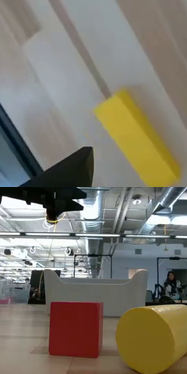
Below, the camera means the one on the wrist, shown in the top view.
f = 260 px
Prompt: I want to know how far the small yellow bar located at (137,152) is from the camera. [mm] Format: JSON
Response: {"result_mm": 176}

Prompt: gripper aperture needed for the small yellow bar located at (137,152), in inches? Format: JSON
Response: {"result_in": 1.1}

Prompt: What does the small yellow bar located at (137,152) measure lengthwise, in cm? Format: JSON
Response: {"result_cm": 7.4}

